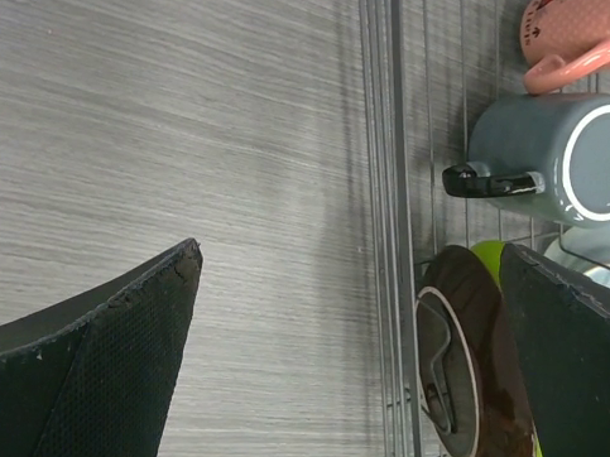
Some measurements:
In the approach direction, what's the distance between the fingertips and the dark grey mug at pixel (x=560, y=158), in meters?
0.116

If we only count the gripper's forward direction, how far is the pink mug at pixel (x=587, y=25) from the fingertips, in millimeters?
199

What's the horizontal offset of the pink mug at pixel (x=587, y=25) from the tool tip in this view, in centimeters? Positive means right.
14.6

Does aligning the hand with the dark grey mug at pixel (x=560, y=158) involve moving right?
yes

